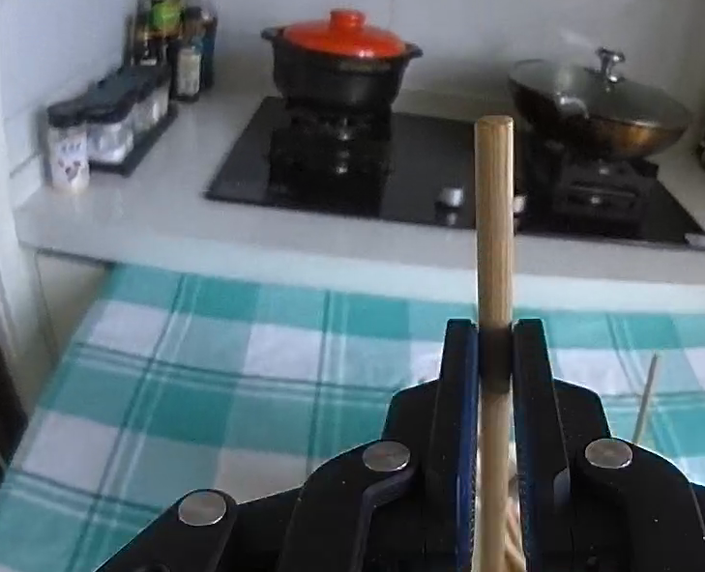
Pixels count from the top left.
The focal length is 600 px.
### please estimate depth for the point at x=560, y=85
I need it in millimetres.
About 833mm

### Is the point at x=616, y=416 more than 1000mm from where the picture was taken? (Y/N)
N

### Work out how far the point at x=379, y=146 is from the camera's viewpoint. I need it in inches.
About 35.0in

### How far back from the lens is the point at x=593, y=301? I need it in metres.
About 0.717m

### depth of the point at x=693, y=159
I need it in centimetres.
About 111.9cm

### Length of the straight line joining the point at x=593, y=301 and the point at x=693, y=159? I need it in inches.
About 25.8in

